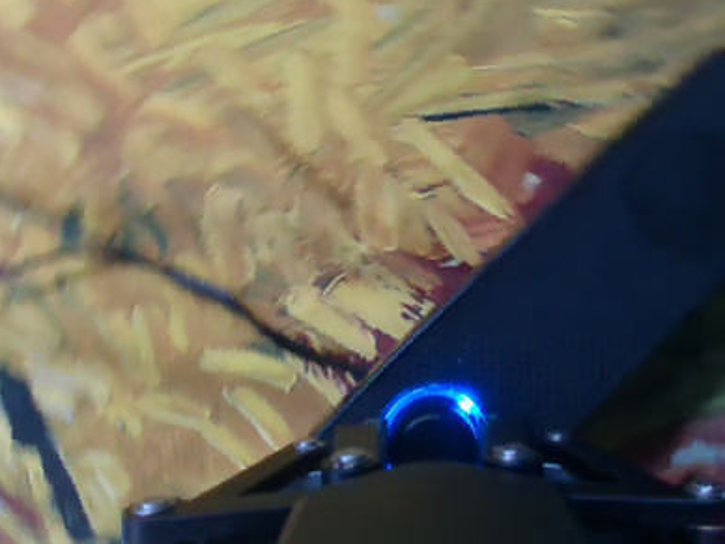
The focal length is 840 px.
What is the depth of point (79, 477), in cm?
30.9
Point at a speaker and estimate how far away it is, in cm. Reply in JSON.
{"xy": [707, 178], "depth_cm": 26.4}
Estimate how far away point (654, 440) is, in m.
0.312
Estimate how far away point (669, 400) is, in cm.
31.4
